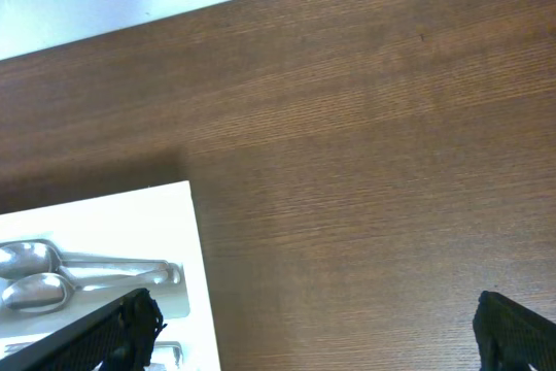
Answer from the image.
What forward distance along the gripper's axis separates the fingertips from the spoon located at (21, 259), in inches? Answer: Close to 8.0in.
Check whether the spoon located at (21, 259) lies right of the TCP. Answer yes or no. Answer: No
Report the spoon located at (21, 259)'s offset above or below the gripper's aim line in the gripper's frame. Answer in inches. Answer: Shift 5.5in down.
